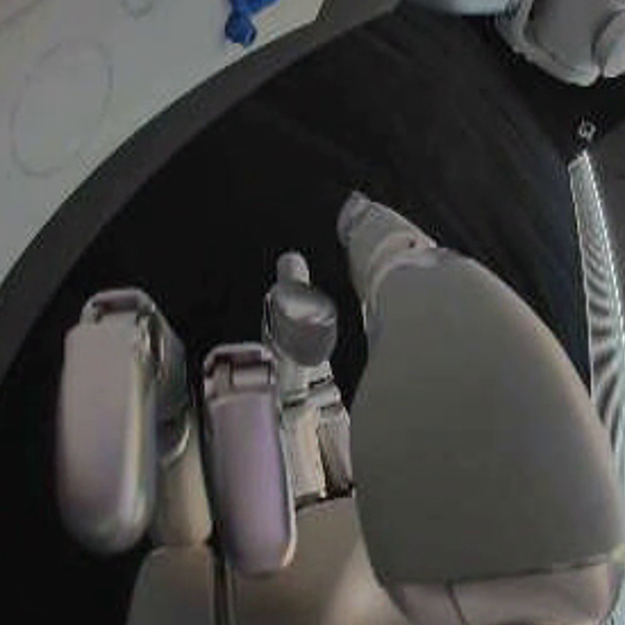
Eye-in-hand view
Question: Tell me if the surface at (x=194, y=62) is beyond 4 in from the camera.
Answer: yes

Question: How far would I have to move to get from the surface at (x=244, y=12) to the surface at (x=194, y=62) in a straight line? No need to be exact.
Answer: 2 in

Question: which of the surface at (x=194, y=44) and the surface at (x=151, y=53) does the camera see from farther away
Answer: the surface at (x=194, y=44)

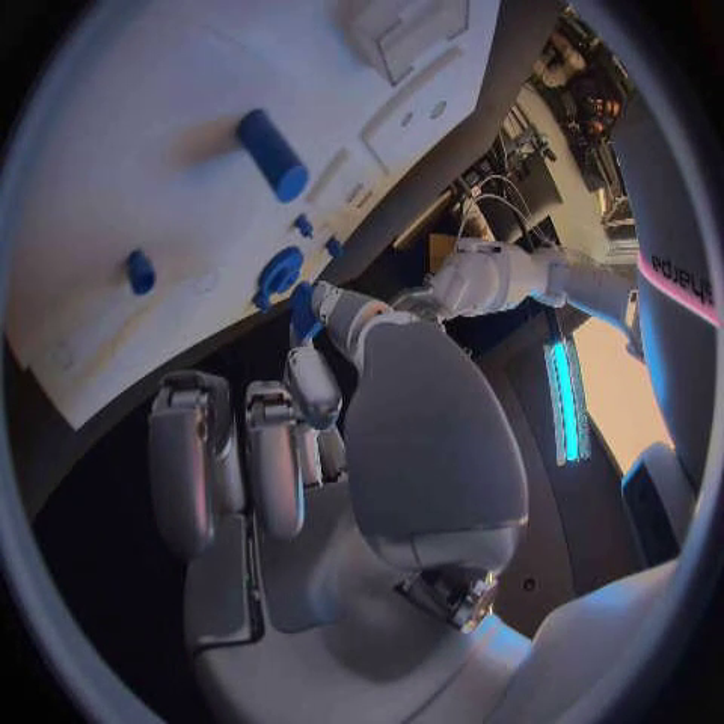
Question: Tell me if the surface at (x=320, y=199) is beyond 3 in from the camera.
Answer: yes

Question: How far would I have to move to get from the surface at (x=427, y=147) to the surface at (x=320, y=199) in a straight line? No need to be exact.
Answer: 7 in

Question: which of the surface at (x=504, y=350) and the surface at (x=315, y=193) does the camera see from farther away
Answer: the surface at (x=504, y=350)

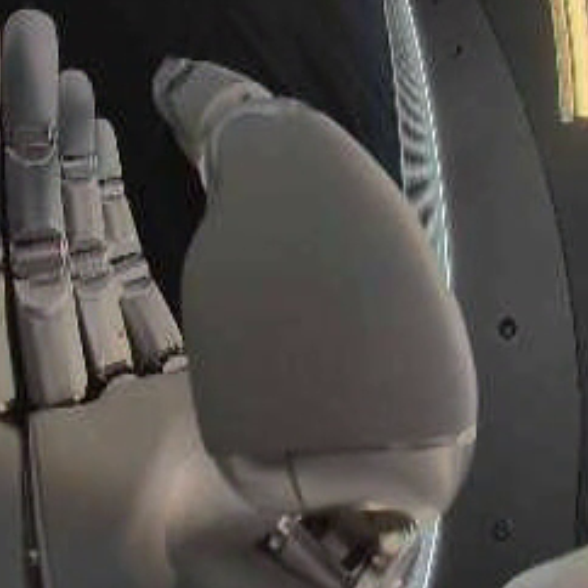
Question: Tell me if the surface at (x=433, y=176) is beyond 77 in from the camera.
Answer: no

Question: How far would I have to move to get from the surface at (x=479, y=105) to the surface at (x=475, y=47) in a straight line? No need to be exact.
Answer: 14 in

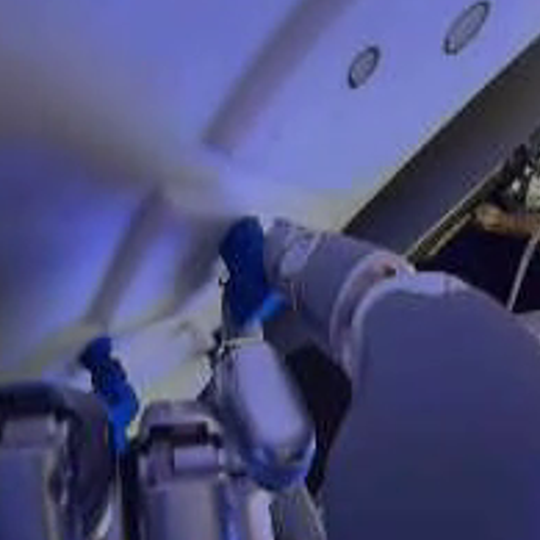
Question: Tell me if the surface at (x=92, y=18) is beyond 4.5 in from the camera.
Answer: no

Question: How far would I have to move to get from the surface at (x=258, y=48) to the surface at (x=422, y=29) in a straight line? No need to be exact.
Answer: 2 in

